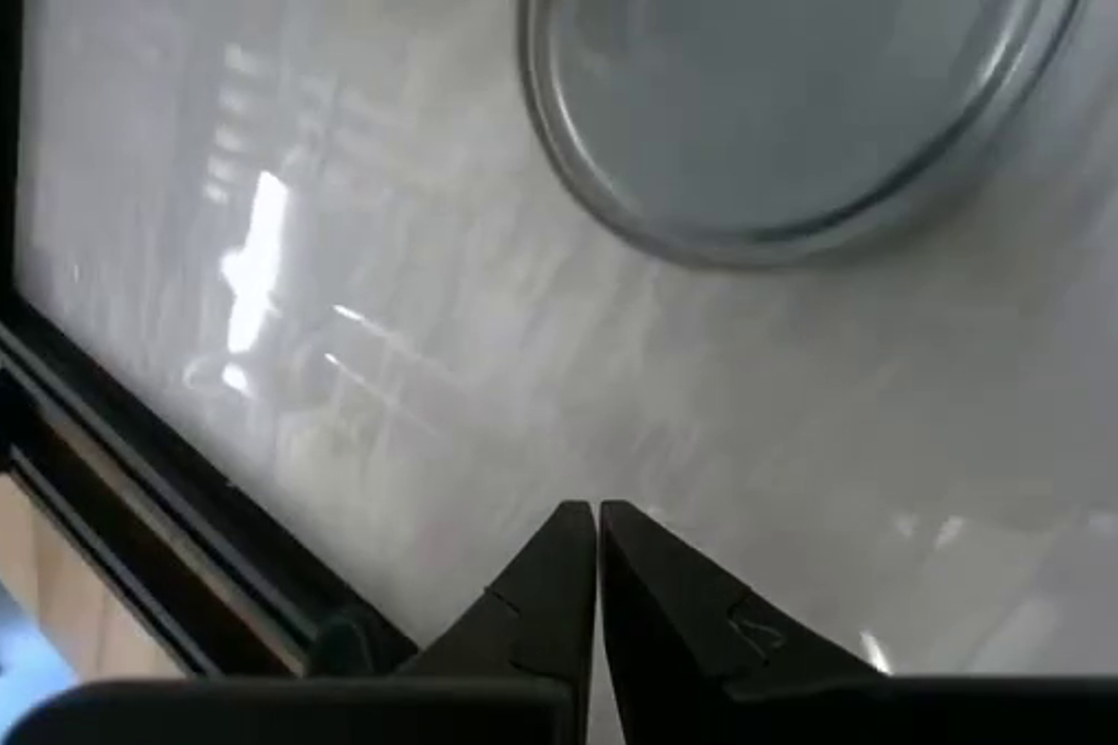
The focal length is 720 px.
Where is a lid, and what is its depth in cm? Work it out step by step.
Pixel: (761, 122)
Edges: (542, 132), (990, 132)
Size in pixels = 990 - 542 = 448 px
Real size: about 9.0 cm
Distance = focal length * real size / size in pixels = 720 * 9.0 / 448 = 14.5 cm
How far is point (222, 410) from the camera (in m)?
0.259
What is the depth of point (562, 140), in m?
0.165
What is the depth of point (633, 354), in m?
0.165
